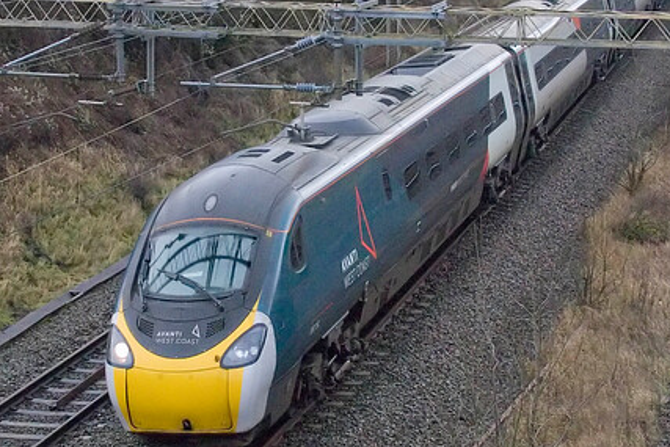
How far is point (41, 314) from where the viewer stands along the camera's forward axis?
63.1 feet

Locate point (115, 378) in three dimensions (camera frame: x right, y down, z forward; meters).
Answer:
(-2.20, 1.55, 13.24)

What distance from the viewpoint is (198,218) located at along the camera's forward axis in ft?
45.4

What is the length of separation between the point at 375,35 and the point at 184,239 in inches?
249

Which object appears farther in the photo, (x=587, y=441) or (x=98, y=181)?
(x=98, y=181)

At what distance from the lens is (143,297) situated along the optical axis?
44.8 feet

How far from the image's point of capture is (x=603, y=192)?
24.5 metres

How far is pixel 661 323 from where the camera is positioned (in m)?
18.3

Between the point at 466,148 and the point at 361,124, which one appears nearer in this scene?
the point at 361,124

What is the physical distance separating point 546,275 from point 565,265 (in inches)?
22.4

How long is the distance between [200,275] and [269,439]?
2.00 m

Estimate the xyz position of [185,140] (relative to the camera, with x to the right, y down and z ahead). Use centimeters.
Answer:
(-331, -185, 2924)

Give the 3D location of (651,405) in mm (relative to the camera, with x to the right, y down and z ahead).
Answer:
(3739, 2145, 15721)

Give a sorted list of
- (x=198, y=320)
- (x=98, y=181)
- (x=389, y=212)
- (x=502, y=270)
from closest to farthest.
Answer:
(x=198, y=320) → (x=389, y=212) → (x=502, y=270) → (x=98, y=181)

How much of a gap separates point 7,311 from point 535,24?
1240 centimetres

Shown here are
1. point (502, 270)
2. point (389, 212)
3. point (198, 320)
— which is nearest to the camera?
point (198, 320)

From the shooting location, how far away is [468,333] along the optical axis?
17714 mm

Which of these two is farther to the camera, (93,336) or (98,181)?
(98,181)

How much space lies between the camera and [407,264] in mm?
17826

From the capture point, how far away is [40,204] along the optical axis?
2382 cm

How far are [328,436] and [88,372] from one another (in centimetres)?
386

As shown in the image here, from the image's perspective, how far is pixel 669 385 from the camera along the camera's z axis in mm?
16431

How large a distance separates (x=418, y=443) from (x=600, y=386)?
273cm
